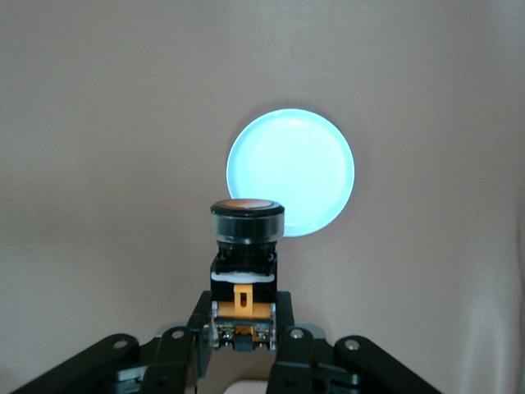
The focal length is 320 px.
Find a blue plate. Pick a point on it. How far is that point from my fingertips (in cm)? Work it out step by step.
Where the fingertips would meet: at (245, 320), depth ≈ 16.4 cm
Blue plate: at (290, 158), depth ≈ 47.1 cm
Ahead = object depth - fingertip depth = 47.1 - 16.4 = 30.7 cm
Right of the fingertips ≈ 4.8 cm
Down from the fingertips ≈ -12.5 cm
Distance = √(ahead² + right² + down²) = √(30.7² + 4.8² + (-12.5)²) = 33.5 cm
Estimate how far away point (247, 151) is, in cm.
47.0
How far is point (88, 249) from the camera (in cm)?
51.9
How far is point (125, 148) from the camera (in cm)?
48.2
